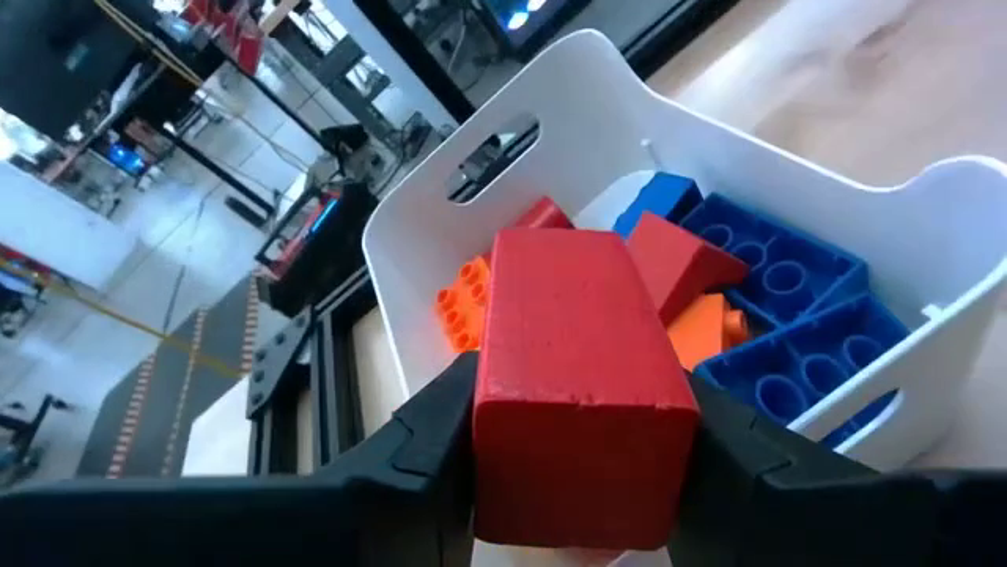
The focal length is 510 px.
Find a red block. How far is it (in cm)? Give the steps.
Location: (586, 415)
Opposite edges: (478, 384), (691, 394)
Apparent span = sqrt((691 - 478)^2 + (394 - 384)^2) = 213 px
Physical span: about 3.1 cm
Depth = focal length * physical span / apparent span = 510 * 3.1 / 213 = 7.4 cm
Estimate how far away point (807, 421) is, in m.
0.095
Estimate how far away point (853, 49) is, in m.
0.231
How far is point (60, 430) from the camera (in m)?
3.559
